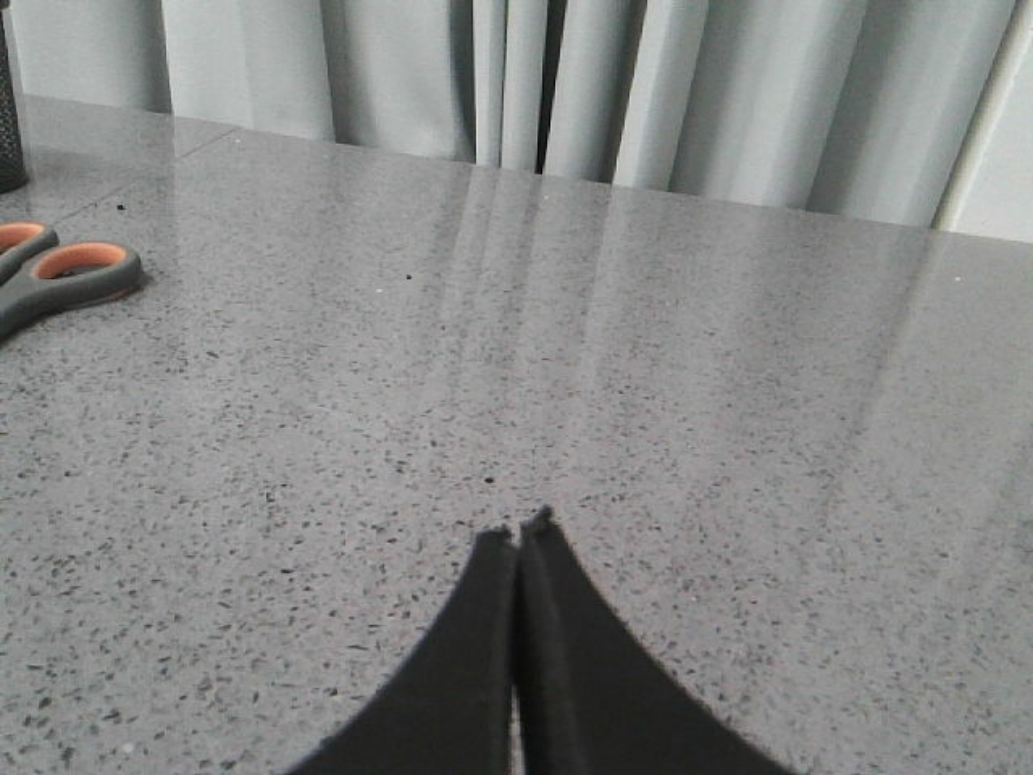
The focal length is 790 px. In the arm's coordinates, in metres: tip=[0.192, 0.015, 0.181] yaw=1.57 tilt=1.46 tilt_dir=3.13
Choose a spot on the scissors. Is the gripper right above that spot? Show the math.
Scissors: at (44, 278)
Spot straight below the gripper: below the image
Gap right in the image ≈ -0.194 m
Gap up in the image ≈ 0.227 m
Image right, in the arm's axes = (cos(yaw), sin(yaw)) = (cos(1.57), sin(1.57)) = (0.001, 1.000)
Image up, in the arm's axes = (-sin(yaw), cos(yaw)) = (-1.000, 0.001)
Move = gap right * image right + gap up * image up = -0.194 * (0.001, 1.000) + 0.227 * (-1.000, 0.001) = (-0.227, -0.194) m
Target = tip + move = (0.192, 0.015) + (-0.227, -0.194) = (-0.035, -0.179) m
Length of the move = sqrt((-0.227)^2 + (-0.194)^2) = 0.299 m
Lined up (within 0.02 m)? 0.299 >= 0.02, so no
